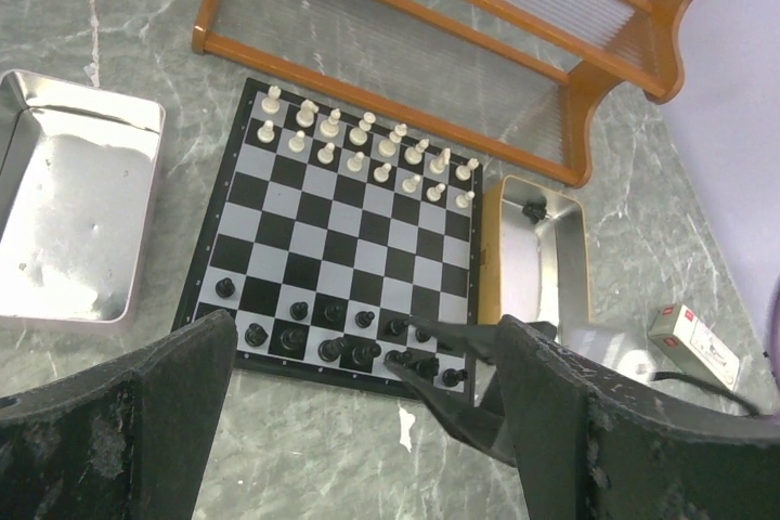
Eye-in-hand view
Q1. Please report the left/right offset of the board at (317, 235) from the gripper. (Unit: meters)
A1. From here, 0.057 meters to the left.

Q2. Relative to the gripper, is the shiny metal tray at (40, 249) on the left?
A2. yes

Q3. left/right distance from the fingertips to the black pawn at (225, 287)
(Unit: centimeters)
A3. 12.5 centimeters to the left.

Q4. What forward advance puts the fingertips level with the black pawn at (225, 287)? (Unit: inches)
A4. That'd be 5.8 inches.

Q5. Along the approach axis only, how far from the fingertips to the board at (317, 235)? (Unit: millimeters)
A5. Around 219 millimeters forward.

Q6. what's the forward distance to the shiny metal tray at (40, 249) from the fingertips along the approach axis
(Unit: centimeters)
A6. 15.5 centimeters more.

